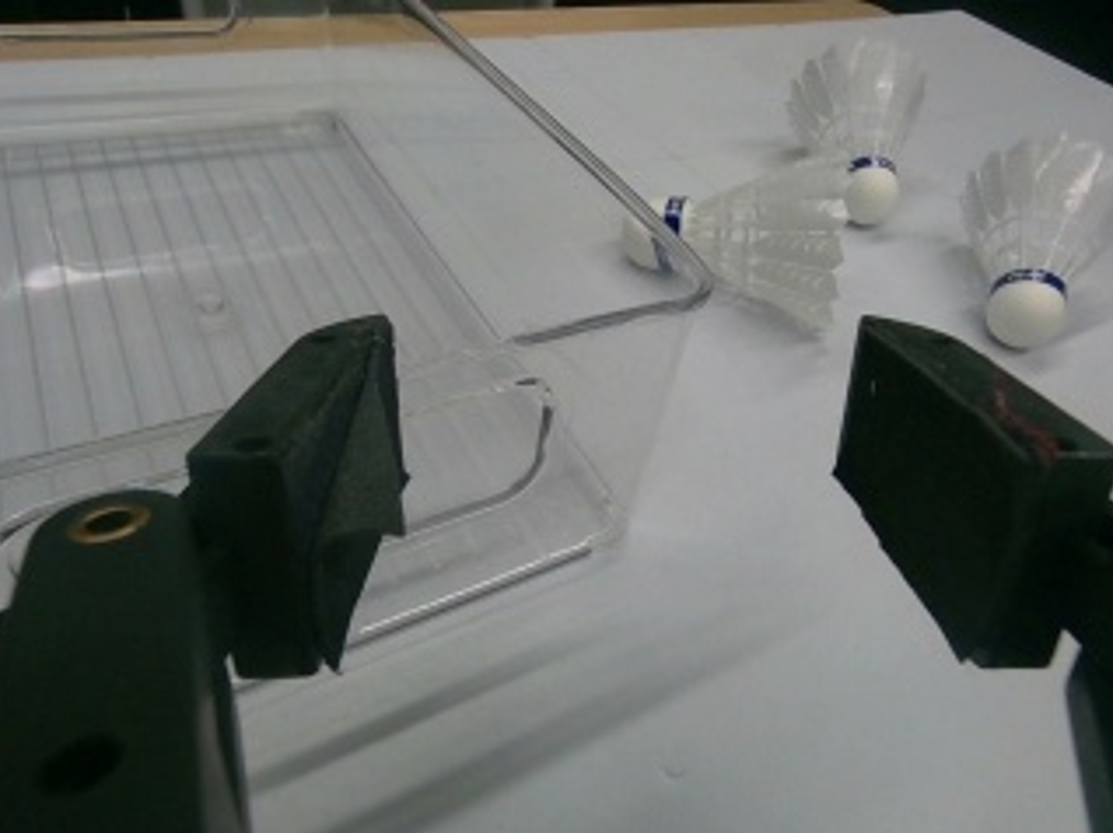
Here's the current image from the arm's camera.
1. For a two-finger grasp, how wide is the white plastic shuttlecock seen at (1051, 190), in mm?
about 53 mm
